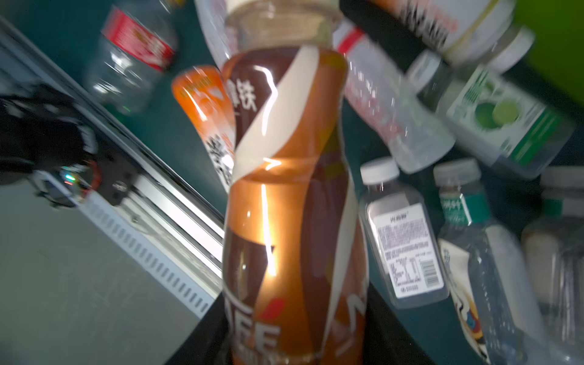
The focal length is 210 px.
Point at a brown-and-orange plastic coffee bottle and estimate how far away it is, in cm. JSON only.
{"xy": [280, 162], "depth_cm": 6.0}
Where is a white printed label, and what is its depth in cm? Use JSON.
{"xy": [402, 232], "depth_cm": 22.2}
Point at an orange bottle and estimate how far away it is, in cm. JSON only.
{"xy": [201, 96], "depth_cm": 22.5}
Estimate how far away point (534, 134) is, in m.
0.20
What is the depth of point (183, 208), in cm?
30.0
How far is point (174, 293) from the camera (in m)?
0.31
